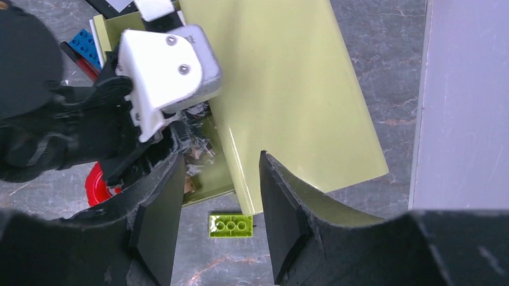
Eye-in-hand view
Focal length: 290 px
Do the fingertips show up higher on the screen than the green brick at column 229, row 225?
Yes.
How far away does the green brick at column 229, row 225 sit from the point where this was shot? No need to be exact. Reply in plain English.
It's 43 centimetres away.
